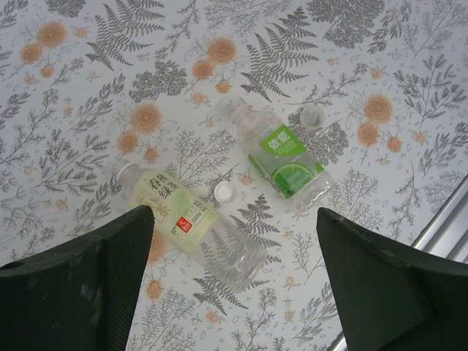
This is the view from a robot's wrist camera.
how far is the yellow-label bottle from the camera along each axis (x right, y down, z forward)? give three numbers in millimetres. Answer: (-54, 45, 320)
